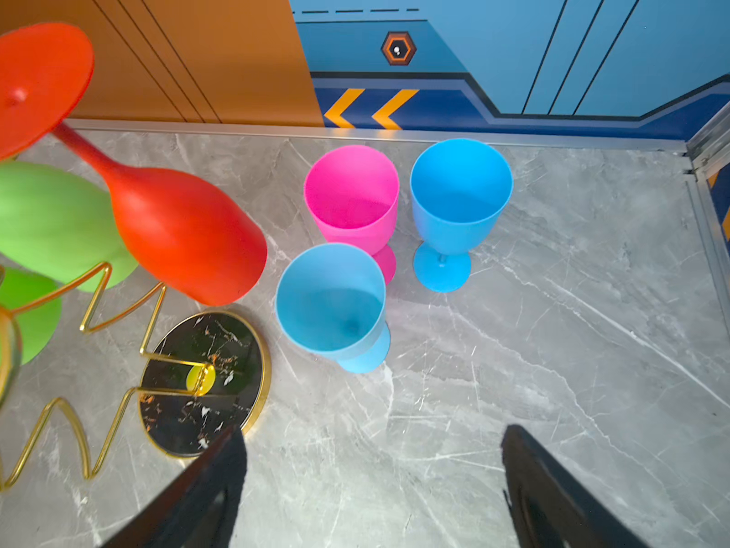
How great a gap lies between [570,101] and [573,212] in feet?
0.51

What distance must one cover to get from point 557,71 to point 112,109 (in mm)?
769

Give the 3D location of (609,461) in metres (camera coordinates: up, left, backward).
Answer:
(-0.178, -0.249, -0.310)

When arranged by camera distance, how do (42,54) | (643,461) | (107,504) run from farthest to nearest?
(107,504) > (643,461) > (42,54)

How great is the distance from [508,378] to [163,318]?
0.45 meters

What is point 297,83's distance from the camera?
47.5 cm

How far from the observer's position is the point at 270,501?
339 mm

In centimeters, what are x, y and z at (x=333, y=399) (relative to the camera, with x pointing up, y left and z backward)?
(-13.8, 3.6, -36.5)

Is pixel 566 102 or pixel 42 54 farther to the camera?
pixel 566 102

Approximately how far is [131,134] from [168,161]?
112 mm

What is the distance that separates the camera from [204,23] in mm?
416

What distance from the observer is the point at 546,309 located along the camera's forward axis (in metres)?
0.37

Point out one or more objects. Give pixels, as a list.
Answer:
- pink glass (352, 199)

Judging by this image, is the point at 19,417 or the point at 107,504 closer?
the point at 107,504

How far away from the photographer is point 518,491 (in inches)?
3.36

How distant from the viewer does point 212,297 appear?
10.07 inches

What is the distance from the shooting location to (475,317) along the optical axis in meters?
0.38

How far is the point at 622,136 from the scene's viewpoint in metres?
0.46
